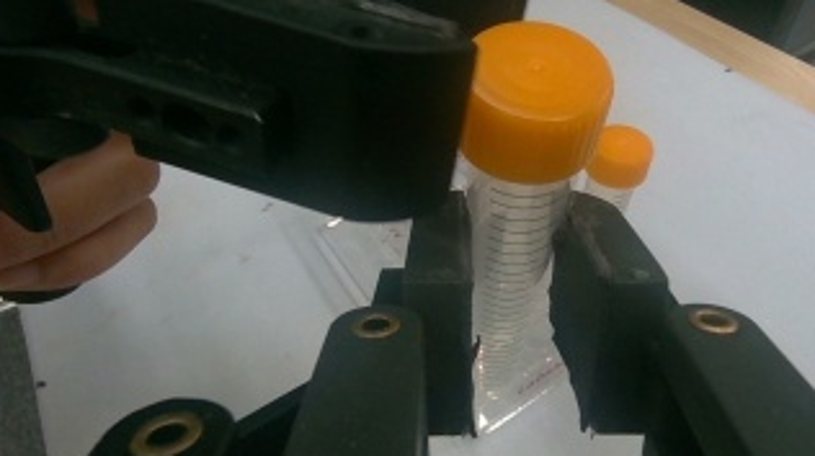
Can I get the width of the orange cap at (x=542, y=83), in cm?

Around 1.5 cm, I'd say.

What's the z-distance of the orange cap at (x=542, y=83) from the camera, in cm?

That's 6.3 cm.

